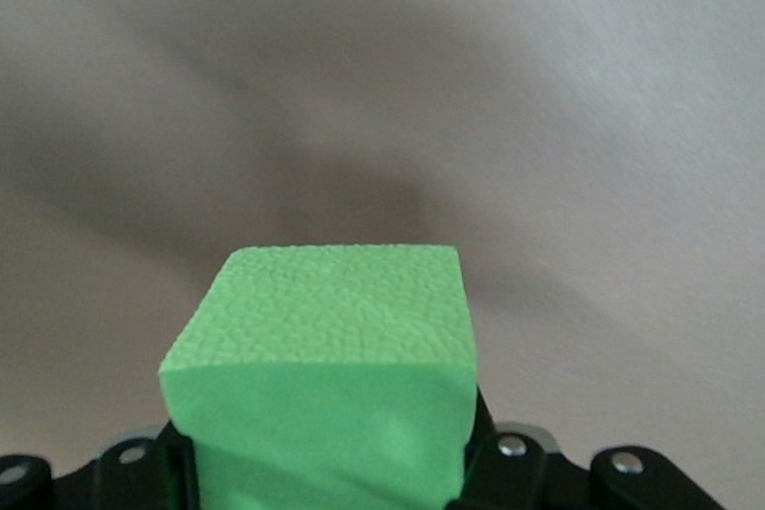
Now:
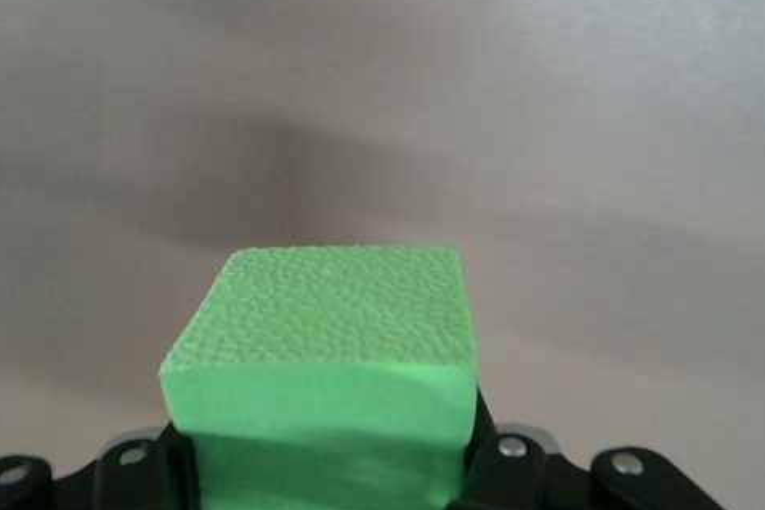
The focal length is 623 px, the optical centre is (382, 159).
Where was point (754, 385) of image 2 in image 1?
hidden
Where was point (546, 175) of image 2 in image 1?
out of view
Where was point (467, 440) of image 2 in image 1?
on the gripper
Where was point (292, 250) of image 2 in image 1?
moved
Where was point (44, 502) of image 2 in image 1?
on the gripper
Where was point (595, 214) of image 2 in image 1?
[55, 47]
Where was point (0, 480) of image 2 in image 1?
on the gripper
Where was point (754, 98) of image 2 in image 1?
out of view
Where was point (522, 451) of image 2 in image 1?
on the gripper
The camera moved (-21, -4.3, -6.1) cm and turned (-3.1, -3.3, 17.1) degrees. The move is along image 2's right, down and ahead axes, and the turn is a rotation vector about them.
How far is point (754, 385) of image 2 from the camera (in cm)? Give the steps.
Same point in image 1: hidden, so can't triangulate
Estimated depth ≈ 30.4 cm
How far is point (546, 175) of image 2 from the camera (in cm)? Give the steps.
Same point in image 1: out of view, so can't triangulate
Estimated depth ≈ 28.2 cm
